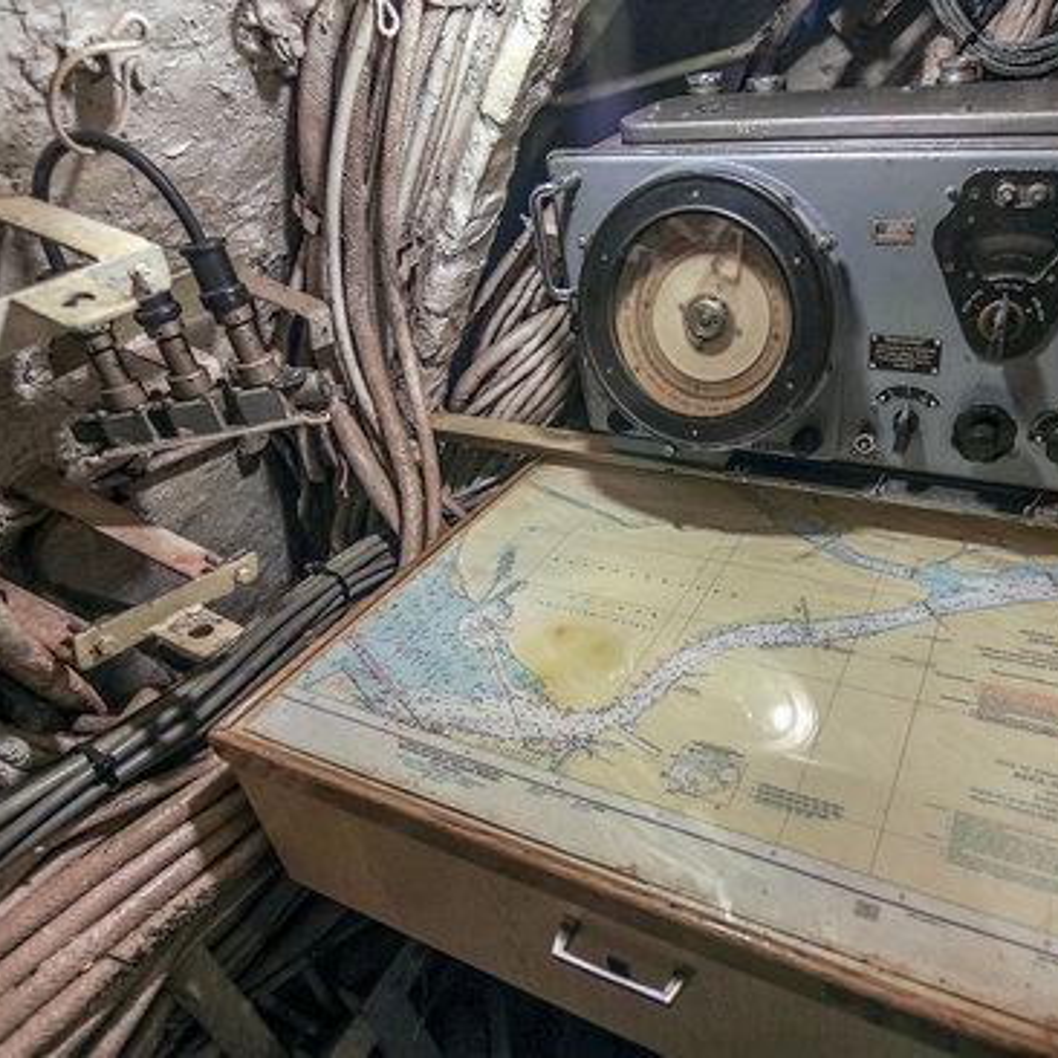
depth diff the spot at (x=842, y=394) - the black cable at (x=125, y=157): 12 cm
the radio receiver at (x=984, y=278) z-depth: 69 cm
the spot at (x=461, y=140) depth (from camera): 87 cm
the spot at (x=654, y=357) distance to camera: 80 cm
the spot at (x=1053, y=429) depth value: 72 cm
